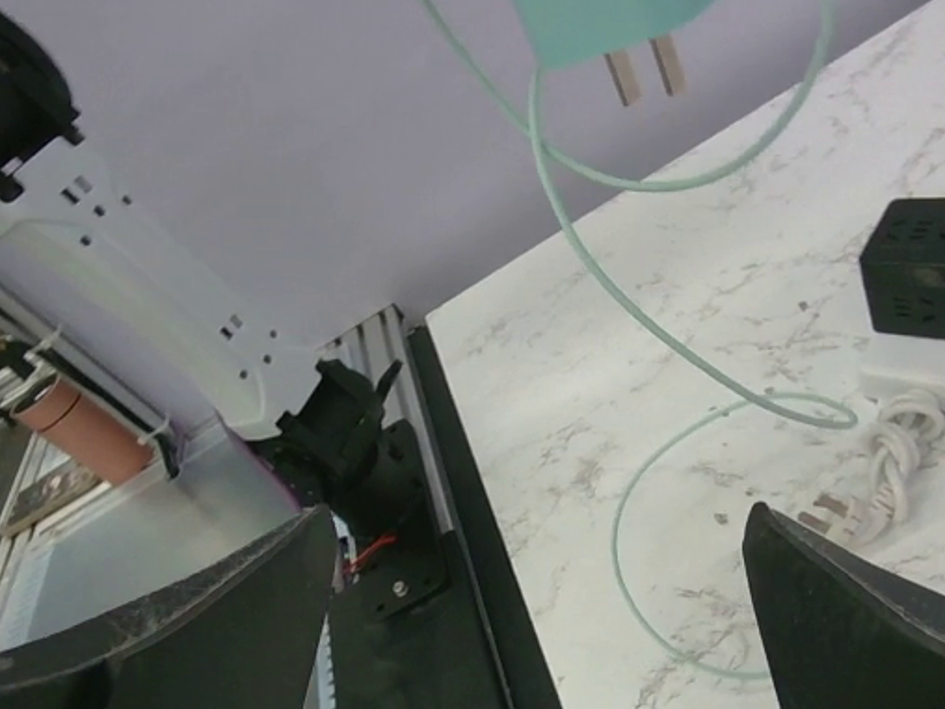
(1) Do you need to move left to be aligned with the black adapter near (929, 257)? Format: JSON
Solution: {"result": false}
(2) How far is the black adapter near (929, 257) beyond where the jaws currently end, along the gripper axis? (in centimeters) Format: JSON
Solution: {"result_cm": 24.8}
